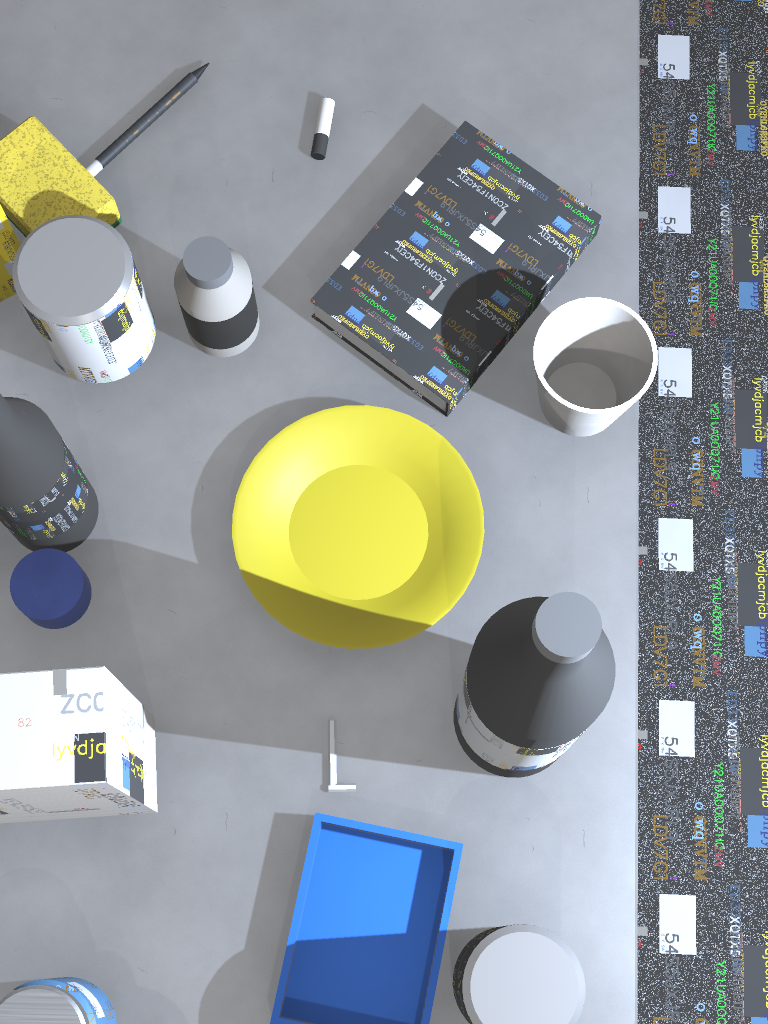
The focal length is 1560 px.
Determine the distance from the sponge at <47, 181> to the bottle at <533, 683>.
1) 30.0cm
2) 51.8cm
2) 51.8cm
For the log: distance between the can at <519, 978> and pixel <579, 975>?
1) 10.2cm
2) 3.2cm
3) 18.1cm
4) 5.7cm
2) 3.2cm
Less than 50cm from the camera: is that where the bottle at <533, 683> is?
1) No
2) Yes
1) No
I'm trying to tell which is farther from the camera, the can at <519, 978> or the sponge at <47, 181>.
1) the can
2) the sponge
2) the sponge
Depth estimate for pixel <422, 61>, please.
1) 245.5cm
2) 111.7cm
2) 111.7cm
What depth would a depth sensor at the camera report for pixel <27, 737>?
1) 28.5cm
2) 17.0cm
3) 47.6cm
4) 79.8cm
4) 79.8cm
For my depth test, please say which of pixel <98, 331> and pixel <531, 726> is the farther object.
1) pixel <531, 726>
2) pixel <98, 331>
2) pixel <98, 331>
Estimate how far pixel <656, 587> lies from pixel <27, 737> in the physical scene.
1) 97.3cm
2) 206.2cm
1) 97.3cm
